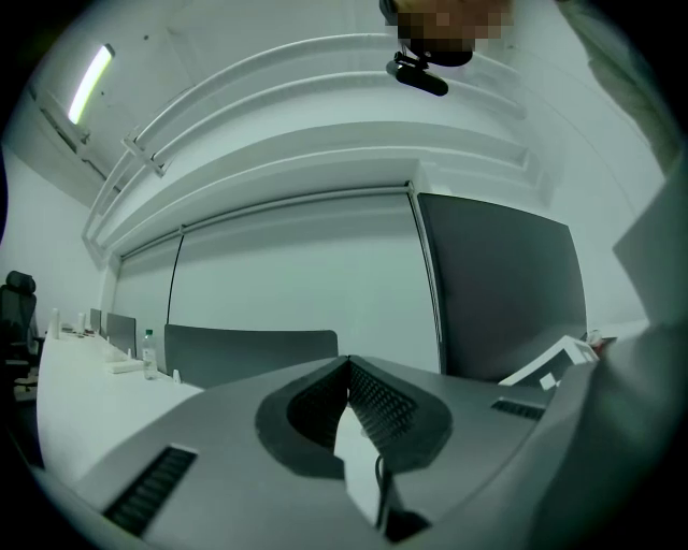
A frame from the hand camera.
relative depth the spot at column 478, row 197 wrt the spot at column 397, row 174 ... -16.1 cm
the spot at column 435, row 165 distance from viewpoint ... 69.9 cm
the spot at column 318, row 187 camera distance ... 90.9 cm
